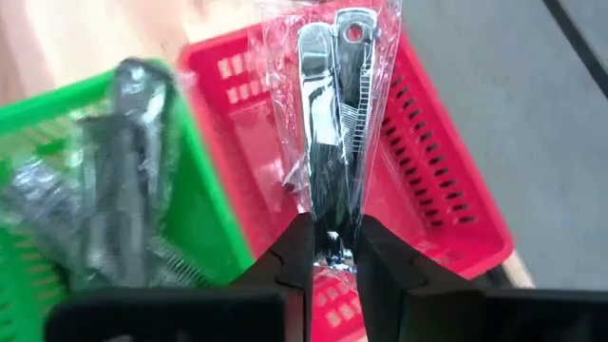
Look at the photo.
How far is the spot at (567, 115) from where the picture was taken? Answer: 1.172 m
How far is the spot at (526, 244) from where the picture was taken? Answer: 1.055 m
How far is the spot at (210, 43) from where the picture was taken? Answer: 0.149 m
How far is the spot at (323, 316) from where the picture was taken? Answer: 0.142 m
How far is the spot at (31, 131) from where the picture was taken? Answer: 0.142 m
